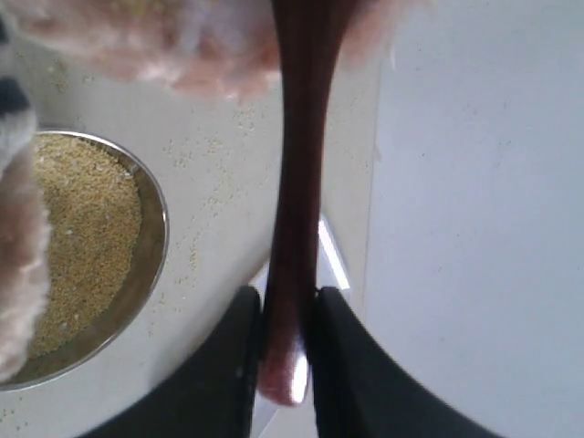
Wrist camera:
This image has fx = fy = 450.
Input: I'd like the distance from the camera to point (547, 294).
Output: 484 millimetres.
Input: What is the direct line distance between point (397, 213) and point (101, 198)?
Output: 409 millimetres.
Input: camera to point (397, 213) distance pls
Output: 589 millimetres.
